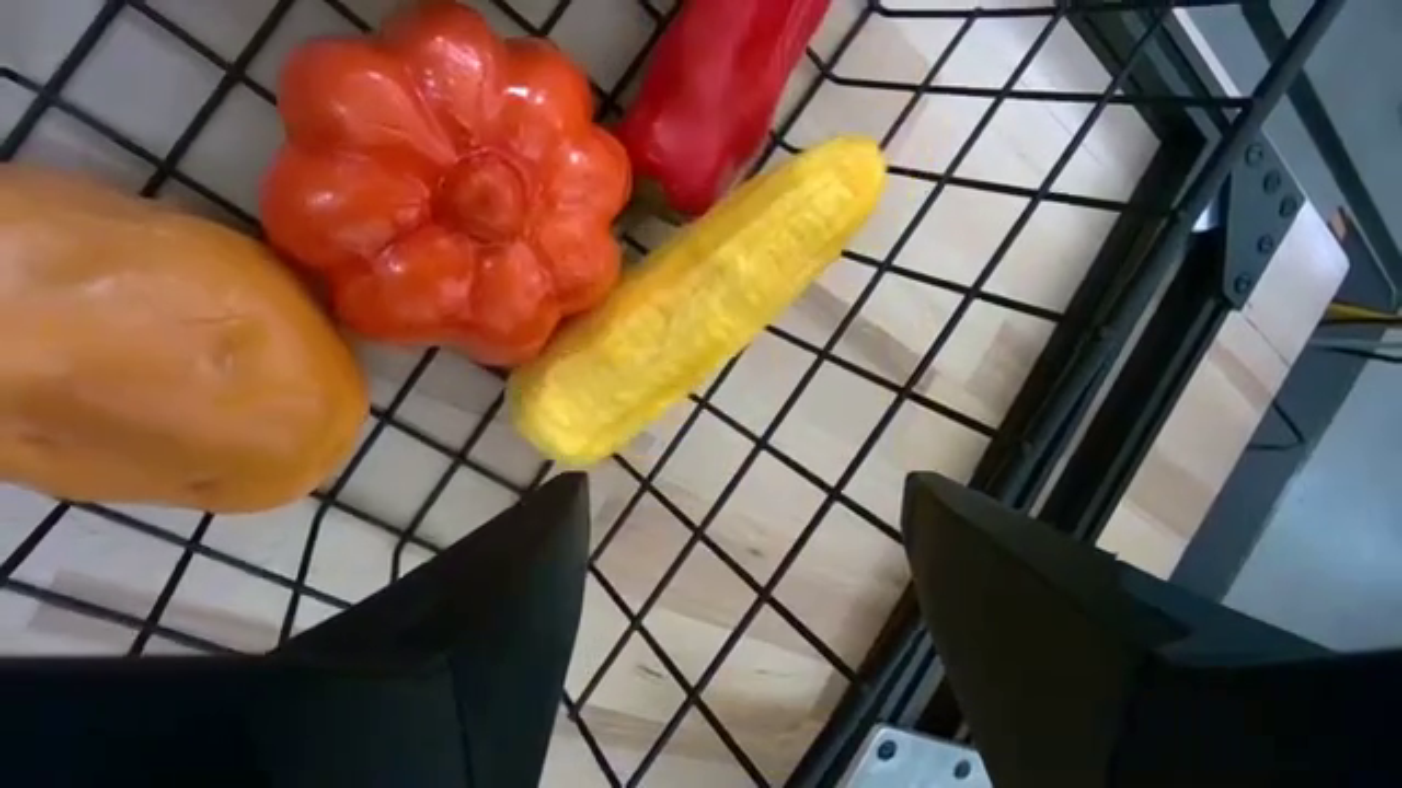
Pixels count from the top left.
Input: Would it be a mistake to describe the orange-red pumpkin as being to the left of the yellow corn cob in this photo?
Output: No
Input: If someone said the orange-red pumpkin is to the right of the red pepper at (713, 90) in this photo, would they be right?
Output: No
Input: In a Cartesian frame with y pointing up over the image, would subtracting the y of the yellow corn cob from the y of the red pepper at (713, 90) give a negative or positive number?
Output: Positive
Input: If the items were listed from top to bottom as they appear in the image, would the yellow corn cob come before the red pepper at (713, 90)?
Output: No
